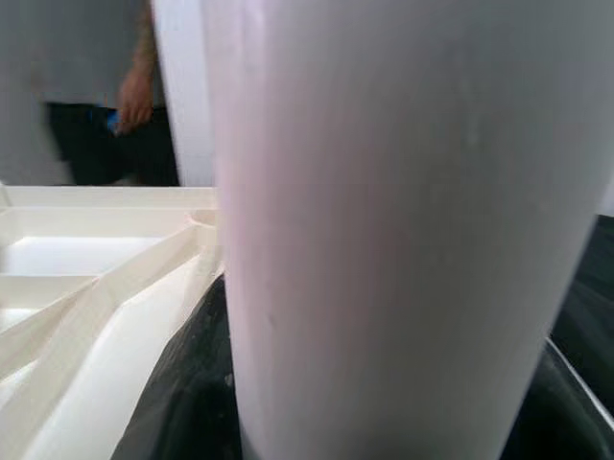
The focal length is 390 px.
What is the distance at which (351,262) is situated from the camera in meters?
0.046

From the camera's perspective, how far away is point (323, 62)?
3.9cm

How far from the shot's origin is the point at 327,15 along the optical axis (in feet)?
0.121

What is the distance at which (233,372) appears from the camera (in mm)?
61

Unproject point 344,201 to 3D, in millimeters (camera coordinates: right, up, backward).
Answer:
(4, 3, -44)

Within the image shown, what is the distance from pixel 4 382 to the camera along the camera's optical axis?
9.53 inches

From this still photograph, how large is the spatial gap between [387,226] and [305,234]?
0.034 ft

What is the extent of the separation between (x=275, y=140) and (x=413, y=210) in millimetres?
18

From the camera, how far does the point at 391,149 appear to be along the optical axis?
0.130 feet

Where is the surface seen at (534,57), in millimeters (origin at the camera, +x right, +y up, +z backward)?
(20, 15, -34)

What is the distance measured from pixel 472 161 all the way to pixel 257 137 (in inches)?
0.97

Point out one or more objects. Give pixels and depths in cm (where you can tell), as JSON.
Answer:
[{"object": "person", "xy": [125, 96]}, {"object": "standing leg", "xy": [384, 231], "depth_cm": 4.3}]

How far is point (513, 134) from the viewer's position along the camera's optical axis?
0.124 ft

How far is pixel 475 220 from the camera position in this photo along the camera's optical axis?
42 millimetres
